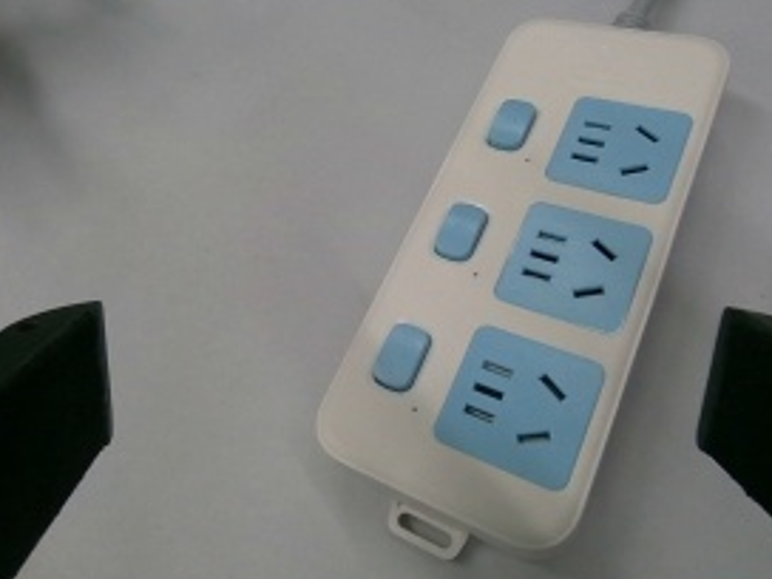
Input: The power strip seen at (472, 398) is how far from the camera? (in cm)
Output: 15.8 cm.
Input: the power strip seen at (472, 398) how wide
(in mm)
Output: 69 mm.
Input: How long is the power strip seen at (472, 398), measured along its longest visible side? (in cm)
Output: 17.3 cm.
